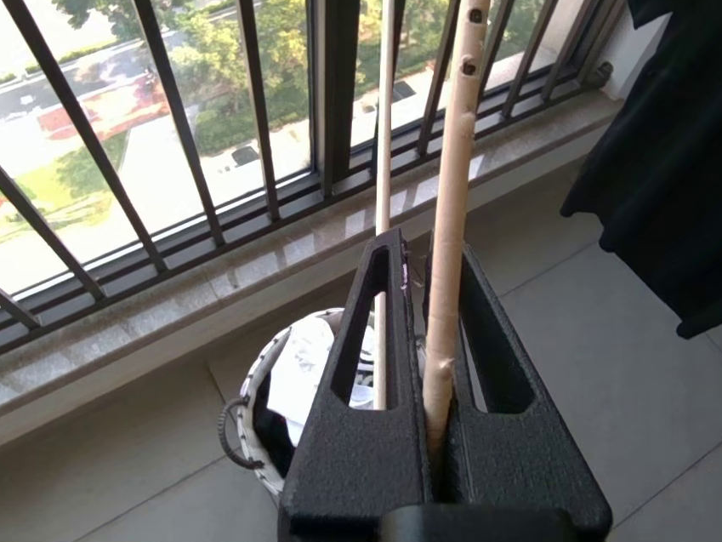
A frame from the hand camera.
Prompt: farther from camera: the spot at (x=111, y=189) or the spot at (x=187, y=202)?
Response: spot at (x=187, y=202)

Prompt: Which is the far one, the spot at (x=555, y=253) or the spot at (x=228, y=182)?
Response: spot at (x=555, y=253)

Prompt: What distance is the spot at (x=668, y=339) from the camera at? (Unit: centimeters) Just the number.
Response: 147.4

Prompt: Please determine how far apart the spot at (x=187, y=202) and the spot at (x=668, y=339) are. (Unit: centimeters) Just the number.
Response: 125.8

Prompt: I want to know how far the spot at (x=111, y=189) is from the spot at (x=228, y=182). (Unit: centimeters) Just the number.
Response: 25.4

Prompt: is the spot at (x=355, y=96) closer than 70 centimeters to the camera
(yes/no)
Response: No

